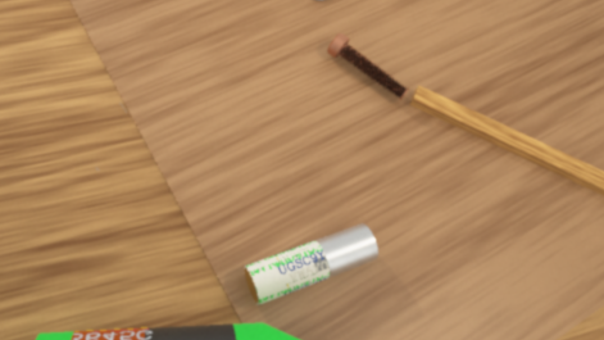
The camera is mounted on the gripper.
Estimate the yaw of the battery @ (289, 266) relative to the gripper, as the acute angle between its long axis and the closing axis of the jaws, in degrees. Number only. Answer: 22
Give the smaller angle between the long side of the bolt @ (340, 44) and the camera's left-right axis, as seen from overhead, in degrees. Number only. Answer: 37
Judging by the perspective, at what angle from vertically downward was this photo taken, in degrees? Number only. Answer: 24
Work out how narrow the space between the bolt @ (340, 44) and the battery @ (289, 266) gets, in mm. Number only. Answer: 88
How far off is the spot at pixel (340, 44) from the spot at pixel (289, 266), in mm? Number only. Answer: 146
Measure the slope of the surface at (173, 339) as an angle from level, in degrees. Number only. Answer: 45
